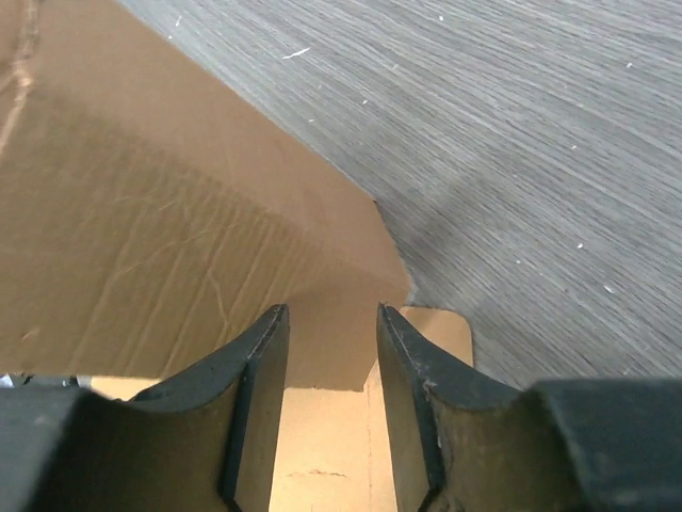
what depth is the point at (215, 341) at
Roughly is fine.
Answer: 144 millimetres
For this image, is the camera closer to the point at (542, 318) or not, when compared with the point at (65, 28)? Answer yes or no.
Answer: no
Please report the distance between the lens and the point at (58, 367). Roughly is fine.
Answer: 112 millimetres
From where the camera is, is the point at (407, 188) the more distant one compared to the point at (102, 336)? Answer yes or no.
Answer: yes
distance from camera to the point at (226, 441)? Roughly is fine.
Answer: 67 millimetres
